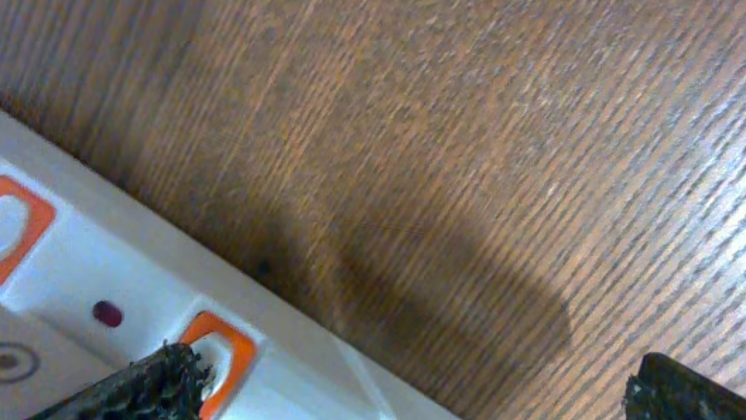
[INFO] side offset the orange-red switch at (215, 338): 45 millimeters left
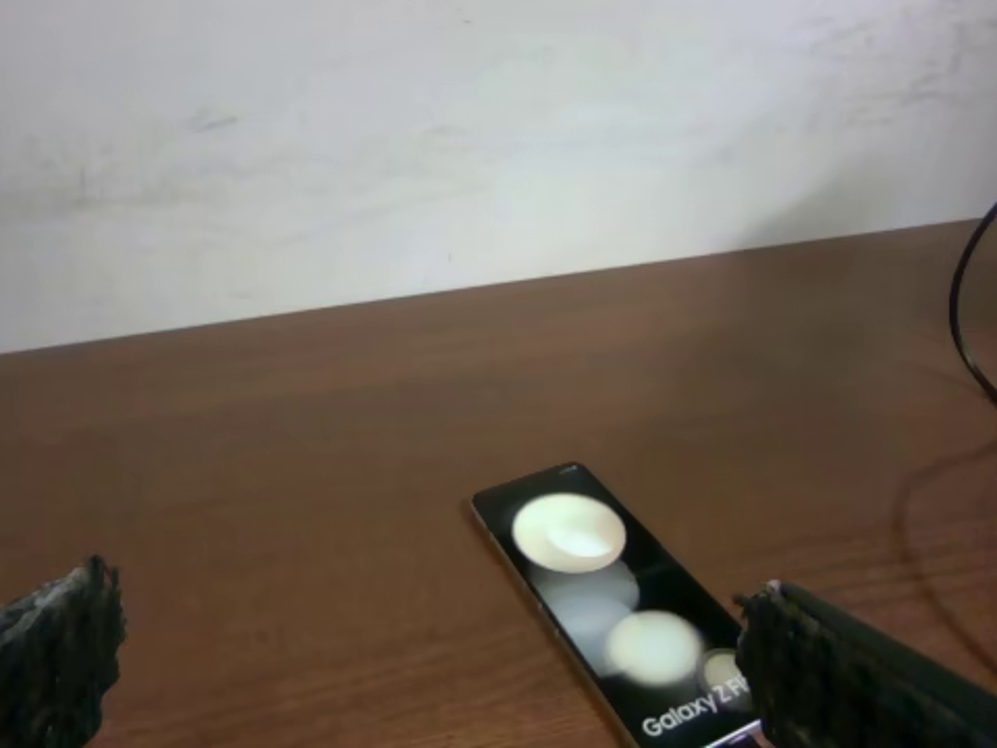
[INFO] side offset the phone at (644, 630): 85 millimeters right
